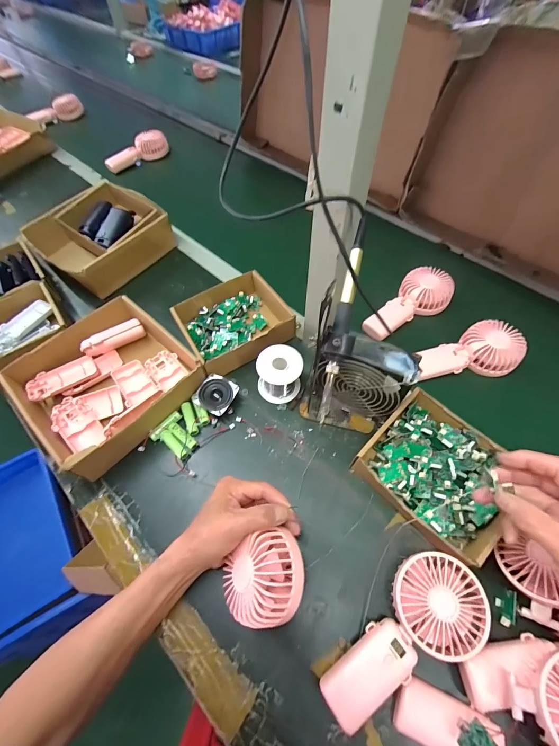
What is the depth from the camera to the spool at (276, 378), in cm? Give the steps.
Edges: (279, 344), (279, 405)
Physical size across the line of sight ≈ 9.0 cm
Size in pixels = 405 − 344 = 61 px
Focal length ≈ 320 px
Depth = focal length × physical size ÷ size in pixels = 320 × 9.0 ÷ 61 = 47.2 cm
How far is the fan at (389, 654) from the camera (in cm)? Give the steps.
Edges: (319, 685), (479, 582)
Physical size across the line of sight ≈ 19.4 cm
Size in pixels = √((479 − 319)² + (685 − 582)²) = 190 px
Depth = focal length × physical size ÷ size in pixels = 320 × 19.4 ÷ 190 = 32.7 cm
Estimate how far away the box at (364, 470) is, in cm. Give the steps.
Edges: (373, 434), (499, 539)
Physical size across the line of sight ≈ 20.9 cm
Size in pixels = √((499 − 373)² + (539 − 434)²) = 164 px
Depth = focal length × physical size ÷ size in pixels = 320 × 20.9 ÷ 164 = 40.8 cm
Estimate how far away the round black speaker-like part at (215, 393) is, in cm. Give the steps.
Edges: (225, 378), (206, 411)
Physical size across the line of sight ≈ 5.8 cm
Size in pixels = √((225 − 206)² + (411 − 378)²) = 38 px
Depth = focal length × physical size ÷ size in pixels = 320 × 5.8 ÷ 38 = 48.8 cm
